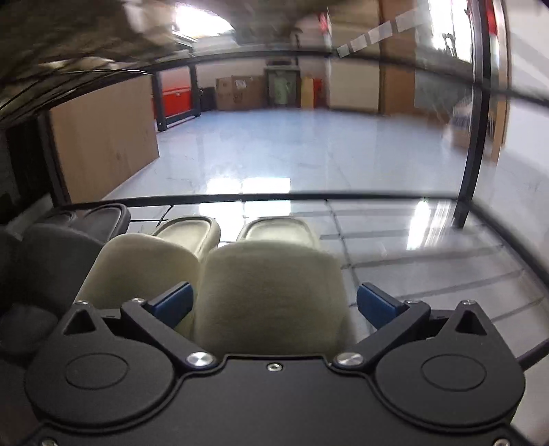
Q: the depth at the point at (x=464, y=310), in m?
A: 0.072
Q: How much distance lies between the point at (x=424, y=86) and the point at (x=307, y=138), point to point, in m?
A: 1.664
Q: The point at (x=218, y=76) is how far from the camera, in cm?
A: 217.8
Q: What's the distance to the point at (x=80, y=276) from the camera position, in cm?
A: 19.7
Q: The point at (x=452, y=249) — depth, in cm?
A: 35.1
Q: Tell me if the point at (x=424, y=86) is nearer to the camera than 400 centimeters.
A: Yes
